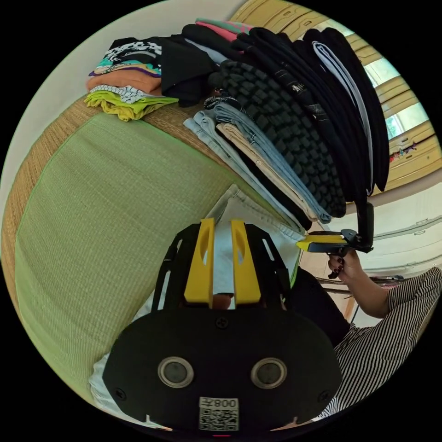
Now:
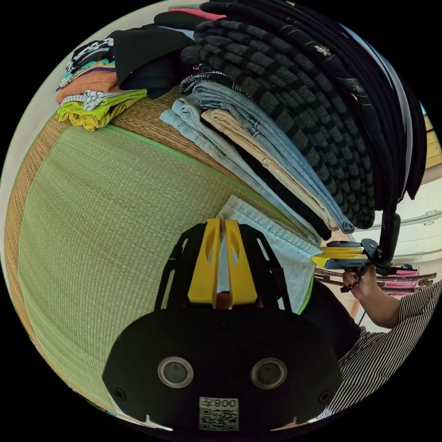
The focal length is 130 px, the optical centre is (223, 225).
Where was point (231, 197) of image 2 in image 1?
[232, 185]
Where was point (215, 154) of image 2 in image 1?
[222, 156]
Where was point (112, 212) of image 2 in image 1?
[140, 184]
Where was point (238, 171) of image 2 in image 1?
[238, 169]
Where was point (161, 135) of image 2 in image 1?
[183, 136]
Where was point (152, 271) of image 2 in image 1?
[166, 232]
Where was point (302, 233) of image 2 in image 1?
[286, 221]
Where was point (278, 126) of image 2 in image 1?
[267, 138]
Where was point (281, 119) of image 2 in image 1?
[269, 132]
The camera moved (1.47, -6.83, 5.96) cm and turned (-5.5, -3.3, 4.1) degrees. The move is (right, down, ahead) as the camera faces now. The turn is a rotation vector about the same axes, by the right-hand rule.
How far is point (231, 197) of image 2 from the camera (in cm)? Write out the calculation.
Same point in image 1: (232, 185)
Lens distortion: small
Corrected for the turn = (232, 185) rotated by (5.5, 3.3, -4.1) degrees = (237, 170)
Shift in y = 170 - 197 = -27 px
Pixels from centre = 170 - 225 = -55 px
Depth = (focal length × move down - pixels from centre × move ahead) / shift = (130 × (-6.83) - (-55) × 5.96) / (-27) = (-887.9 - (-327.8)) / (-27) = -560.1 / (-27) = 20.7 cm
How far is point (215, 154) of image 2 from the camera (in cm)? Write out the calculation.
Same point in image 1: (222, 156)
Lens distortion: too large to triangulate
Depth ≈ 20.3 cm
